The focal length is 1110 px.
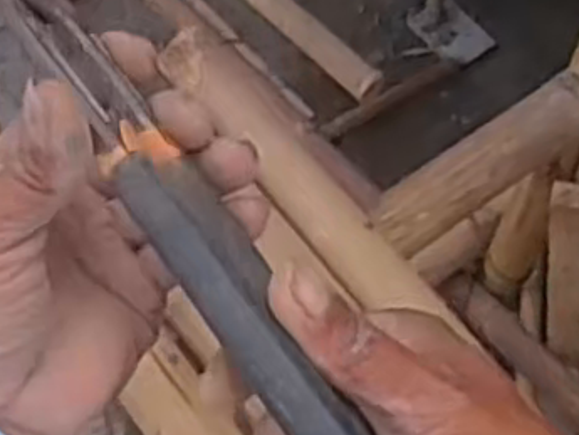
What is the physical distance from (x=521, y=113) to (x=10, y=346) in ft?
2.601

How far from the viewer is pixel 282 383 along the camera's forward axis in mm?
303

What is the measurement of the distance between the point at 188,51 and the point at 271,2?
0.921 meters

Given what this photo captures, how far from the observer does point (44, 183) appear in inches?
12.58

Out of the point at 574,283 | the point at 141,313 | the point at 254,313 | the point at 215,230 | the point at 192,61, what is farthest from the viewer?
the point at 574,283

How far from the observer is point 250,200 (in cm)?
34.9

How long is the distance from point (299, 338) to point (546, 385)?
4.649ft

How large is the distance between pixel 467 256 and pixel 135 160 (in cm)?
142.1

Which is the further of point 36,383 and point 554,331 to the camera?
point 554,331

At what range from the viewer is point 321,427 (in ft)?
0.985

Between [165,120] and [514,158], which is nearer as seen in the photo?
[165,120]

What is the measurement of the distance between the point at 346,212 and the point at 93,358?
57.2 cm

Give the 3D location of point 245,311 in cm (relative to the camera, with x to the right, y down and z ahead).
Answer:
(-1.2, 2.6, 30.8)

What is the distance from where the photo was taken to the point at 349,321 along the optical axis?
1.028 feet

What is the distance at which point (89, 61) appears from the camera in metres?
0.353

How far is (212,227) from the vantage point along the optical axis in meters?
0.340

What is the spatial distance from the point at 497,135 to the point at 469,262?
690 mm

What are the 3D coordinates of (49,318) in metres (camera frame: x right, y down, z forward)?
(-0.077, 0.032, 0.353)

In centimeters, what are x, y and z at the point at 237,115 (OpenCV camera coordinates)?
(-4.4, -8.6, 93.9)

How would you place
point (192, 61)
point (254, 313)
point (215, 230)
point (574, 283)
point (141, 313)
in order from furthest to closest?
point (574, 283)
point (192, 61)
point (141, 313)
point (215, 230)
point (254, 313)

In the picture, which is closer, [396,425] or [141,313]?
[396,425]

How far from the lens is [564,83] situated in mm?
1035

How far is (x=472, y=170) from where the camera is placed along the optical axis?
1009mm
